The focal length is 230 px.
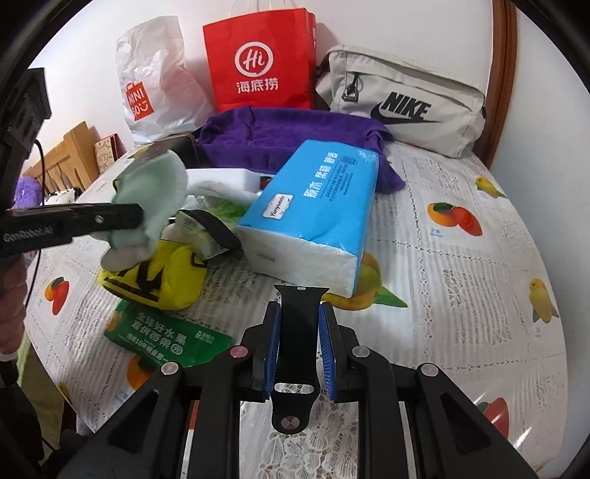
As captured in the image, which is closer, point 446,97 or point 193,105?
point 446,97

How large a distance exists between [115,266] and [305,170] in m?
0.184

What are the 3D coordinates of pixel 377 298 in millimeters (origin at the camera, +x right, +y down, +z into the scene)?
(62, 39, 174)

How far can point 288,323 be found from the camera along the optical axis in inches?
4.48

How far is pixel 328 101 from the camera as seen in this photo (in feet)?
1.382

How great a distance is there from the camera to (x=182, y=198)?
6.05 inches

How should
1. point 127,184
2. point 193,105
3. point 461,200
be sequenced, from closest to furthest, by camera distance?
point 127,184 → point 461,200 → point 193,105

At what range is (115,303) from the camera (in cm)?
17.0

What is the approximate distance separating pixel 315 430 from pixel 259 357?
0.291 ft

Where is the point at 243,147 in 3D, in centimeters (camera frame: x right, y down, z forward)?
(-7.7, -14.1, 28.4)

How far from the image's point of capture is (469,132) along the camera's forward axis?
321 millimetres

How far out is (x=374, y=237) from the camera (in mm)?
218

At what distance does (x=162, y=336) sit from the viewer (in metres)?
0.150

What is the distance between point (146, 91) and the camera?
1.058ft

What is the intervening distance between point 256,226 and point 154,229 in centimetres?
7.3

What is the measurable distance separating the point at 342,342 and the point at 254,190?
0.185 m

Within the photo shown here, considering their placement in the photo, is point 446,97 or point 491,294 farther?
point 446,97
